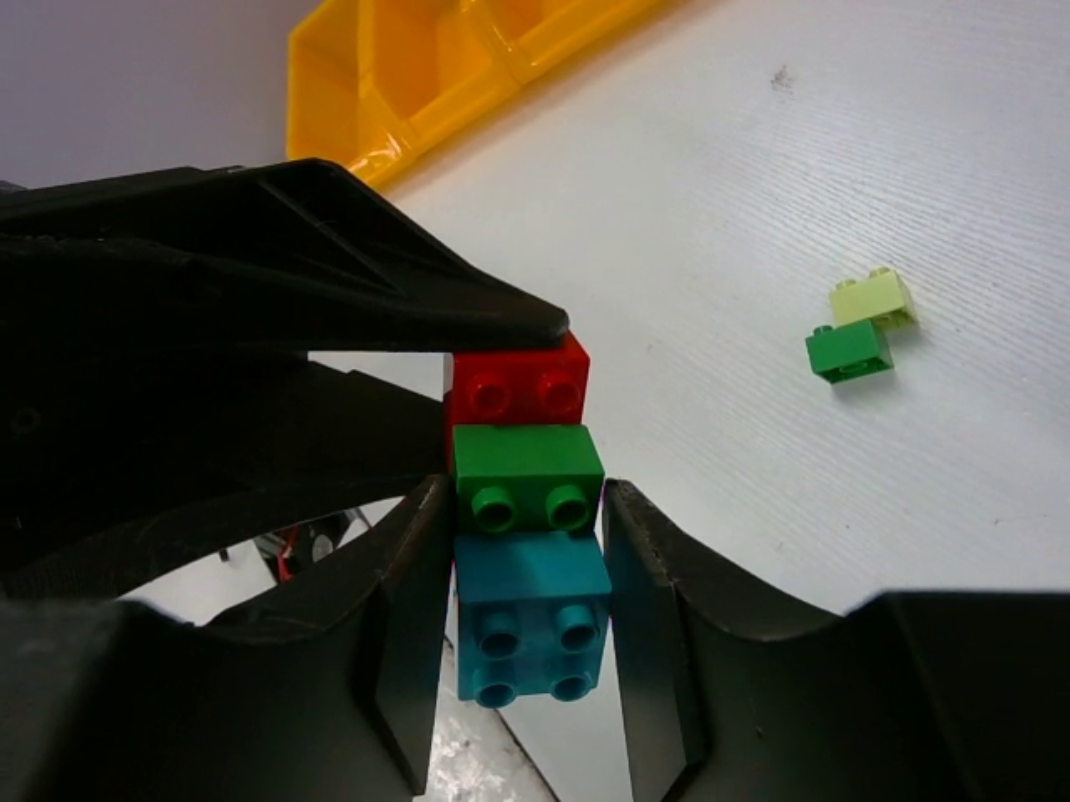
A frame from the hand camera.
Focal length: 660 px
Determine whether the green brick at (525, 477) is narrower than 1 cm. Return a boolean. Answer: false
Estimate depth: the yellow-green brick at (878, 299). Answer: It's 30.9 cm away.
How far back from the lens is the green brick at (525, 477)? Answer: The camera is 13.8 cm from the green brick at (525, 477).
